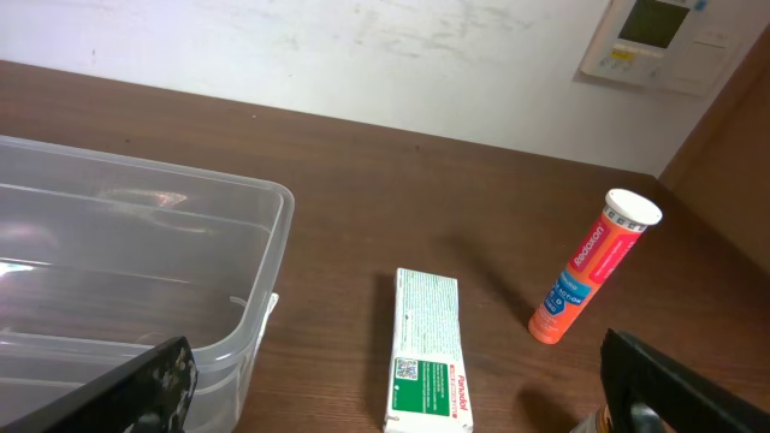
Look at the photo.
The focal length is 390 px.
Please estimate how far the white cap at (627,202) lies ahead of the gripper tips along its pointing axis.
The along-axis distance from the fingertips to the white cap at (627,202) works out to 6.4 in.
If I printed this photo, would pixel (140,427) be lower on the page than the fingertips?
Yes.
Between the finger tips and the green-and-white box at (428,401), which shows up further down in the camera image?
The green-and-white box at (428,401) is further down in the camera image.
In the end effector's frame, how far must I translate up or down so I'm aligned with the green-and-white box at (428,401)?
For the arm to point straight at the green-and-white box at (428,401), its up/down shift in the gripper's frame is 4.9 in down.
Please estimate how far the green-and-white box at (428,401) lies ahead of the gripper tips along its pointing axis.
The along-axis distance from the fingertips to the green-and-white box at (428,401) works out to 3.6 in.
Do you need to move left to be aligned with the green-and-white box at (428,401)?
no
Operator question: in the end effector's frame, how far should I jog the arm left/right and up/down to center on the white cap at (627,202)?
The in-plane displacement from the gripper axis to the white cap at (627,202) amounts to 6.2 in to the right and 1.0 in down.
